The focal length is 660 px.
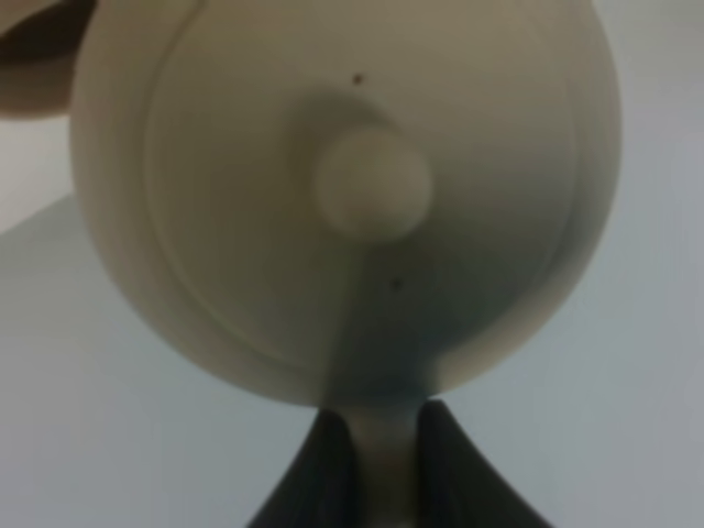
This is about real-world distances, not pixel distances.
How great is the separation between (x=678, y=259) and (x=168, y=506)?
0.311m

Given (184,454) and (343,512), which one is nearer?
(343,512)

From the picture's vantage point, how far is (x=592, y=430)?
0.354m

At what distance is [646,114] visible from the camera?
34.2 cm

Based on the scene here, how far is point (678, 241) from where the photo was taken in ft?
1.132

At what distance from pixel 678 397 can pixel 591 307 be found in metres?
0.064

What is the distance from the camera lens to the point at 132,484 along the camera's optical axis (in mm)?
386

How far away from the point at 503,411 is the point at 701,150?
169mm

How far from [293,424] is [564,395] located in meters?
0.149

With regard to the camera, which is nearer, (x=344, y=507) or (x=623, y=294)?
(x=344, y=507)

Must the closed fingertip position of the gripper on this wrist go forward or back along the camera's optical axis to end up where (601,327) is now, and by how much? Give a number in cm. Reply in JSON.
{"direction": "forward", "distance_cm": 23.2}

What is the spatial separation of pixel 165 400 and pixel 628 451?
0.254m

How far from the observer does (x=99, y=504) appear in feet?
1.273

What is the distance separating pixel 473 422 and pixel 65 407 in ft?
0.758

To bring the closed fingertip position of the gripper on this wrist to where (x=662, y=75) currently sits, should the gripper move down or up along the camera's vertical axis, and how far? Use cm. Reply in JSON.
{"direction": "up", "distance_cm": 12.9}

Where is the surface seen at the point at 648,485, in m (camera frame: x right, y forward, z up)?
(0.157, 0.352, -0.114)

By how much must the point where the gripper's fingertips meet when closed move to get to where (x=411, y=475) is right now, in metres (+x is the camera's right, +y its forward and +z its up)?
(0.005, -0.013, -0.003)

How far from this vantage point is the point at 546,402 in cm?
35.7

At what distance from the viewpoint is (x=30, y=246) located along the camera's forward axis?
0.374 m

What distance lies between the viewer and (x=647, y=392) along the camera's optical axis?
349 mm

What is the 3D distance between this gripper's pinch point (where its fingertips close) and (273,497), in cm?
3.6

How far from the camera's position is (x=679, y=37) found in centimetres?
33.9

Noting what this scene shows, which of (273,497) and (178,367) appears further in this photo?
(178,367)

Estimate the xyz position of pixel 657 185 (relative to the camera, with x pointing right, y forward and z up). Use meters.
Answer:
(0.158, 0.344, 0.043)

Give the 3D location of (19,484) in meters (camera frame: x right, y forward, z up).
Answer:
(-0.193, 0.391, -0.126)
